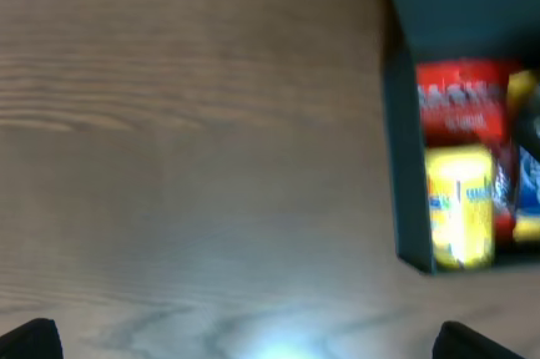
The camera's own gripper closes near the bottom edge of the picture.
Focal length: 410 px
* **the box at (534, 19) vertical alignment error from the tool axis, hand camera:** 2.4 inches up.
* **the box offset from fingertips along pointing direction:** 10.3 inches.
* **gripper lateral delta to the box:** 8.7 inches to the right.
